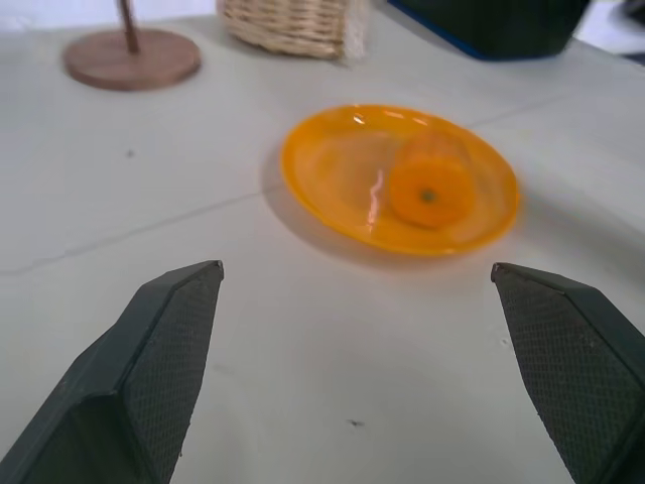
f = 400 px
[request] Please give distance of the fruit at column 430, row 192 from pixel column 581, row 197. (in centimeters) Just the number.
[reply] 17.3
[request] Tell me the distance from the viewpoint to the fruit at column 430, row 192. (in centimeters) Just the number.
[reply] 27.6
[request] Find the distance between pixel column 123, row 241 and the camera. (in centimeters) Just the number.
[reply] 26.4
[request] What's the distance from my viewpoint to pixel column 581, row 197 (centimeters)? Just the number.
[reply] 35.2
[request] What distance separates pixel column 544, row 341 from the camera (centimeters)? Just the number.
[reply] 8.1
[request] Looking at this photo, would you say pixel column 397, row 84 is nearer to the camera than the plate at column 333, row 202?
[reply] no
